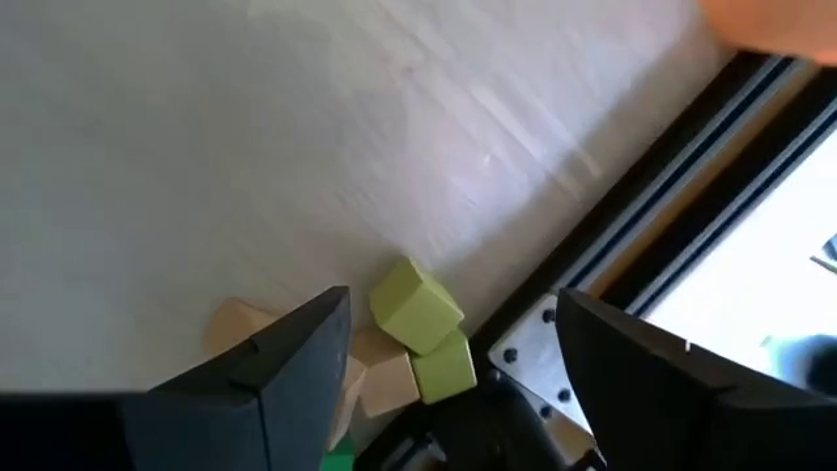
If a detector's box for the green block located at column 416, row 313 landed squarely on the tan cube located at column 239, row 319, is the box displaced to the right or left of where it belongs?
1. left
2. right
1. left
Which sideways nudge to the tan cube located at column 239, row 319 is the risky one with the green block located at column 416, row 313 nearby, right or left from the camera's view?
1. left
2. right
2. right
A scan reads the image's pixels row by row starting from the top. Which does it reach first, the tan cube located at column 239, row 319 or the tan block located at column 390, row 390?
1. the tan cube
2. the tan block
1. the tan cube
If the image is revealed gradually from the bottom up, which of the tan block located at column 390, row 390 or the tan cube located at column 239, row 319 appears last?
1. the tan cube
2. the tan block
1. the tan cube
